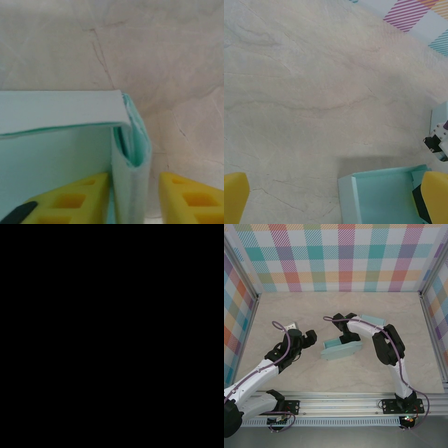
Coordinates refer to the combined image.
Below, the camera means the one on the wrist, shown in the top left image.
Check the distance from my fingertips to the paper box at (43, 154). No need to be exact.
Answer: 2 inches in a straight line.
